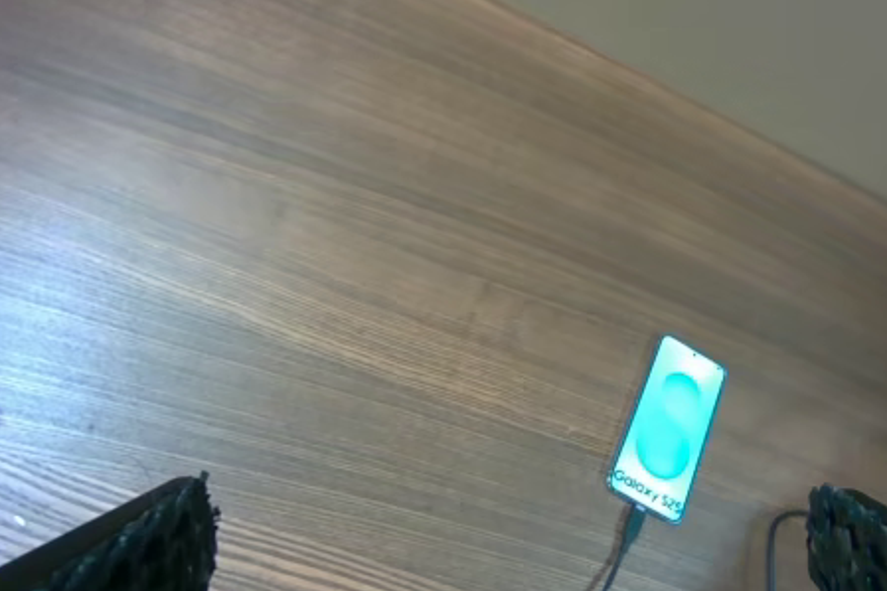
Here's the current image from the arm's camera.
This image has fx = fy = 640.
Lengthwise, the phone comes in at around 14.3 centimetres.
The phone is at a depth of 54.1 centimetres.
